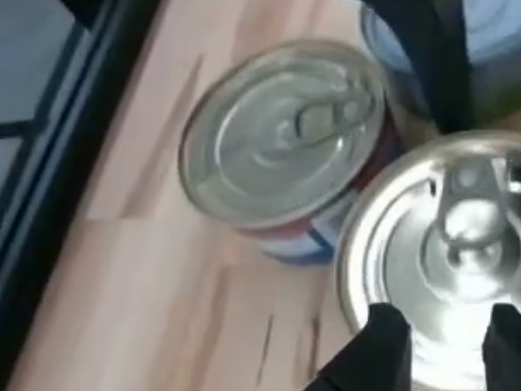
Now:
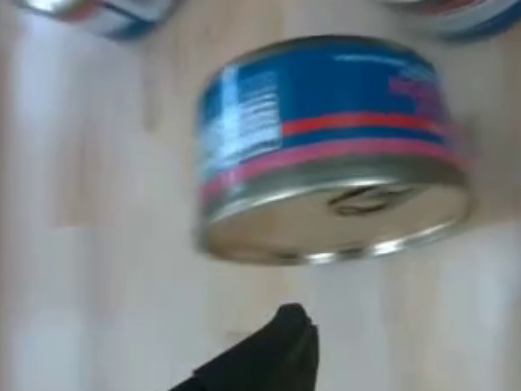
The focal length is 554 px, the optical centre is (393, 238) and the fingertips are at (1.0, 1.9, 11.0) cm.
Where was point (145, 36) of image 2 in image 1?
[321, 265]
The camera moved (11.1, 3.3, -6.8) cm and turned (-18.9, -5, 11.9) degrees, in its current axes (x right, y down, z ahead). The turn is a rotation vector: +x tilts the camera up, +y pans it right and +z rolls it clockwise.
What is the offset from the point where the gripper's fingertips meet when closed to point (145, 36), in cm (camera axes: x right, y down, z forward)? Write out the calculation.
Same point in image 1: (321, 265)
Lens distortion: small
With the camera's turn undone = (321, 265) rotated by (18.9, 5, -11.9) degrees = (356, 90)
Disparity in x = 356 - 145 = 211 px
Pixels from centre = 356 - 393 = -37 px
Depth = (focal length · move right - pixels from centre · move ahead) / disparity = (554 · 11.1 - (-37) · (-6.8)) / 211 = (6149.4 - 251.6) / 211 = 5897.8 / 211 = 28.0 cm
Right of the camera ≈ -12.7 cm
Down from the camera ≈ -10.3 cm
Offset = (right, down, depth) - fingertips = (-12.7, -10.3, 28.0) - (1.0, 1.9, 11.0) = (-13.7, -12.2, 17.0) cm
If I closed now, would that point be between the fingertips? no
